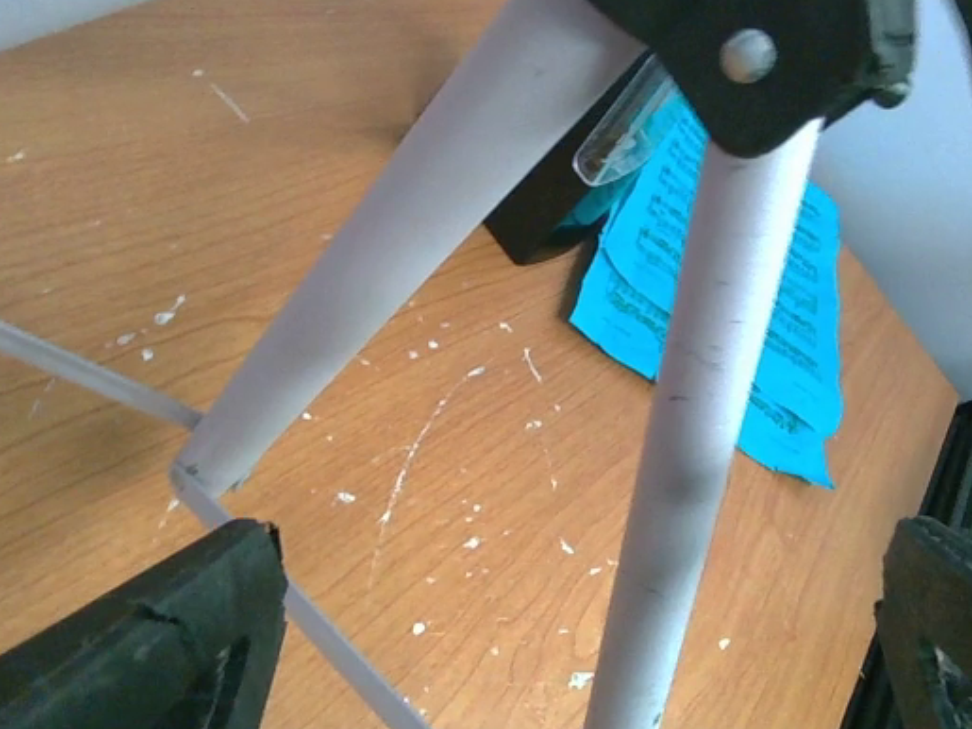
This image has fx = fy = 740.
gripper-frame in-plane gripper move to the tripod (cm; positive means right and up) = [0, 6]
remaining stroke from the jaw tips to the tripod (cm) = 3
